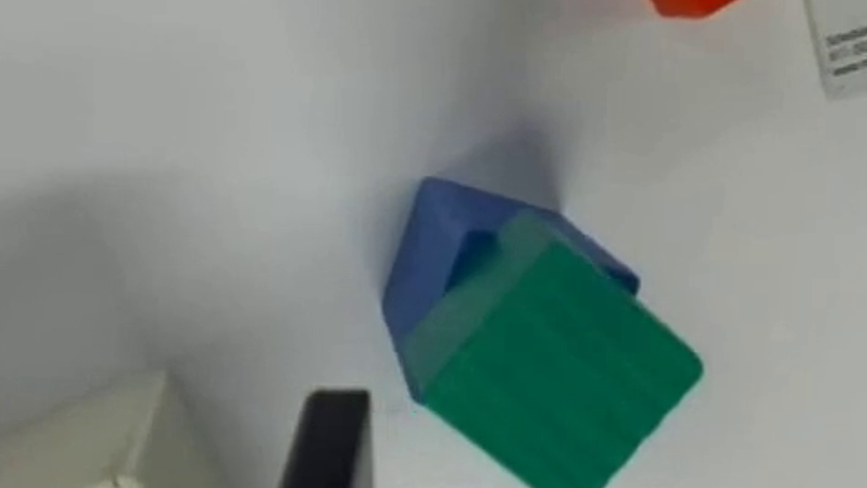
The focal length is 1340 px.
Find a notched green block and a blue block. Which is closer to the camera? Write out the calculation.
Notched green block: at (552, 371), depth ≈ 18.1 cm
Blue block: at (470, 228), depth ≈ 21.8 cm
Depths: 18.1 < 21.8
Closer: notched green block
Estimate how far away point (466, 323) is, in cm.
18.7
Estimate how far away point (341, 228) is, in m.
0.26
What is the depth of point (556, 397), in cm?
18.2
